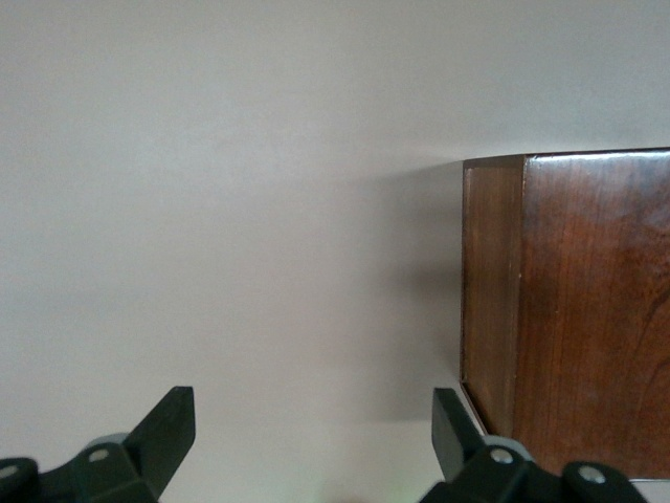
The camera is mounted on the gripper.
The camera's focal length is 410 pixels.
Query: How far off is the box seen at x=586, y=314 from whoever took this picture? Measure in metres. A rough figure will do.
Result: 0.39
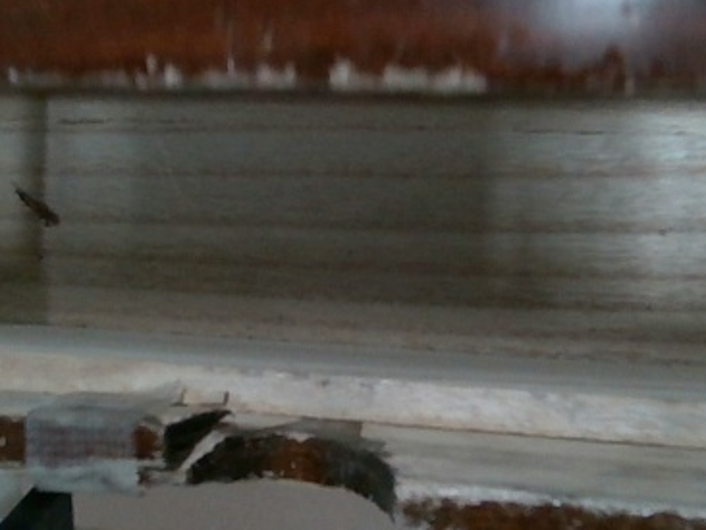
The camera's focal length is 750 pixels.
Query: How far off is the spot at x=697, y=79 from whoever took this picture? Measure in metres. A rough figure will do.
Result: 0.09
